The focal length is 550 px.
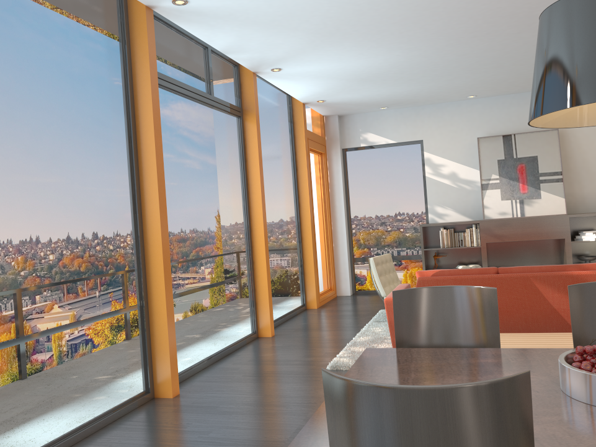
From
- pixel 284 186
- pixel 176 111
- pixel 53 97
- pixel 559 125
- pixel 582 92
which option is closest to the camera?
pixel 582 92

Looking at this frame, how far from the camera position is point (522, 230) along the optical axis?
815 cm

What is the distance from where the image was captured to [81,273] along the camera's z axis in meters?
3.78

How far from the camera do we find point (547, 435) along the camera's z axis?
1.46 metres

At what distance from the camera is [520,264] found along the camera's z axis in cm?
818

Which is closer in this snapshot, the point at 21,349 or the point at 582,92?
the point at 582,92

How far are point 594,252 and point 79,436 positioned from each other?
25.1 feet

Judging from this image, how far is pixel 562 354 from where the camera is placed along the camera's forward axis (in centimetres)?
188

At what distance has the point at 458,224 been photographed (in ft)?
27.7

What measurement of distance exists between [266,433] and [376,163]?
6.68m

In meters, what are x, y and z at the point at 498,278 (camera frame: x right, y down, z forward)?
(1.59, 0.43, 4.33)

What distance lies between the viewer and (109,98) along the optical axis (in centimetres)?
420

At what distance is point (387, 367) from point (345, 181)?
7.60 m

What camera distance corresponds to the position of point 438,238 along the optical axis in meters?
9.04

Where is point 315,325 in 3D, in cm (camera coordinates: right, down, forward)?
(23, 130, 701)

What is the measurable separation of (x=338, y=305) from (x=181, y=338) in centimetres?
392

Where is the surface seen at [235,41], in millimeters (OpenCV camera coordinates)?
(-611, -1790, 5413)

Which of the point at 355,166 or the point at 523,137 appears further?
the point at 355,166

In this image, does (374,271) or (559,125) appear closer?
(559,125)

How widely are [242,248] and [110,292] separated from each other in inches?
95.8

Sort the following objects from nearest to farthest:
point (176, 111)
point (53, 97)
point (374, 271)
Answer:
point (53, 97) → point (176, 111) → point (374, 271)

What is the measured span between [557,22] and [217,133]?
15.1 feet

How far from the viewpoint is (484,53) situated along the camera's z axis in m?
6.39
